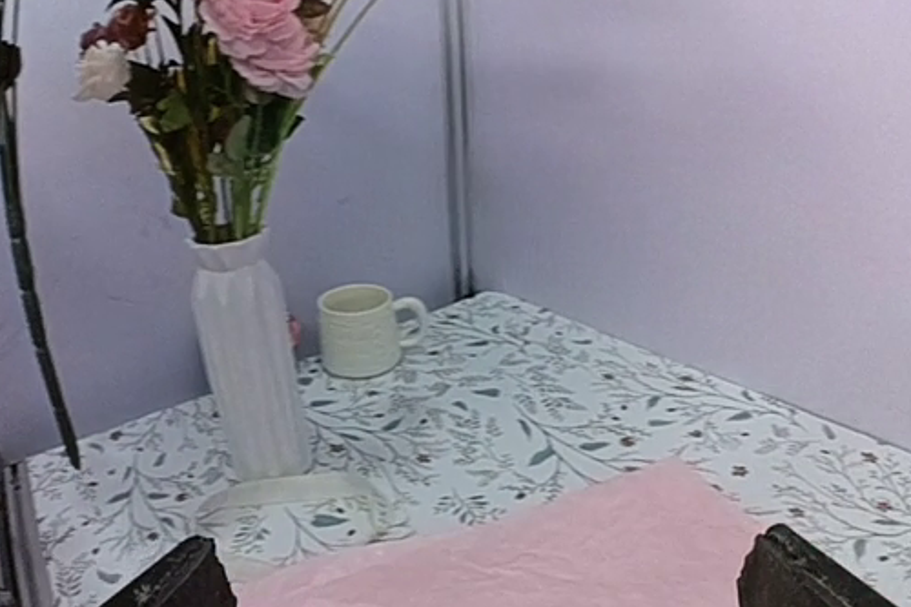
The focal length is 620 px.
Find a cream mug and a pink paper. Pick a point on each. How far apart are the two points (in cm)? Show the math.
Cream mug: pixel (363, 341), depth: about 70.8 cm
Pink paper: pixel (598, 593), depth: about 41.0 cm
Offset across the image: about 26.9 cm
Depth offset = 70.8 - 41.0 = 29.8 cm
Total distance = sqrt(offset across the image^2 + depth offset^2) = sqrt(26.9^2 + 29.8^2) = 40.1 cm
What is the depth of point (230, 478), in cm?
54.3
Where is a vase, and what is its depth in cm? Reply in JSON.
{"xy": [239, 298], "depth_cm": 47.6}
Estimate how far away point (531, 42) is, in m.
0.779
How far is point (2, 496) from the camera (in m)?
0.476
